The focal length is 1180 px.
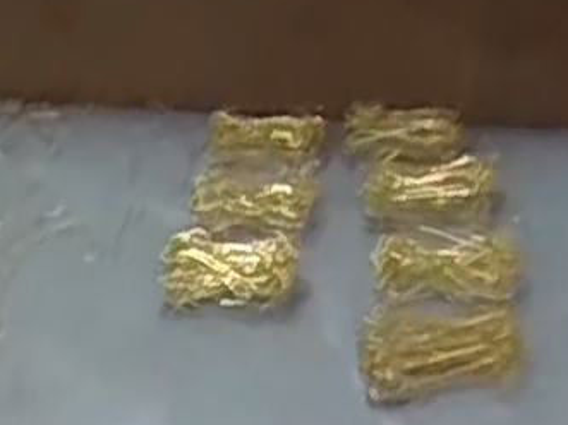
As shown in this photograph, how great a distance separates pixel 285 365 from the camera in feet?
1.826

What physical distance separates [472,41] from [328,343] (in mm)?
285

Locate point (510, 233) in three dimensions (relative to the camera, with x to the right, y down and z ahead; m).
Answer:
(0.118, 0.011, 0.618)

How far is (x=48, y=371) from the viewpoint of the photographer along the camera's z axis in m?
0.572

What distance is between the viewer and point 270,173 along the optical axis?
71.4cm

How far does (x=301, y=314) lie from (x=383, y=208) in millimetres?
102

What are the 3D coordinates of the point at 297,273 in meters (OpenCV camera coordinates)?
(0.007, 0.032, 0.612)

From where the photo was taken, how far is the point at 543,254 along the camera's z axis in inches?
23.95

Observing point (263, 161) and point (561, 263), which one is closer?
point (561, 263)

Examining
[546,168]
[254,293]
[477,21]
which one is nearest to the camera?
[254,293]

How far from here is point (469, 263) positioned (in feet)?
1.951

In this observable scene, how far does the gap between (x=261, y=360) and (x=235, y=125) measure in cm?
22.4

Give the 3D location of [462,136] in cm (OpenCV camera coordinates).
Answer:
(10.4, -4.5, 69.9)

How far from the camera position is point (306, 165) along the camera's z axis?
0.706 metres

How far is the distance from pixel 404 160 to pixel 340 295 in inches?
5.14

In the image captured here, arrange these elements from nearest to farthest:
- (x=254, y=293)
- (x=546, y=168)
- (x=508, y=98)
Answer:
(x=254, y=293) < (x=546, y=168) < (x=508, y=98)

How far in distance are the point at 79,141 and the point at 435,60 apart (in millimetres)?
244

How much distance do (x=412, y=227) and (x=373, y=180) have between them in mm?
50

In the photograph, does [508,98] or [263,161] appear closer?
[263,161]

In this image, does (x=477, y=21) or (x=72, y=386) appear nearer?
(x=72, y=386)

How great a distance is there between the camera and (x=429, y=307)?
0.572 meters

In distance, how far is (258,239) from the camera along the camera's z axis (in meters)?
0.631

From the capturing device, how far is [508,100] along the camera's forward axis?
0.825m
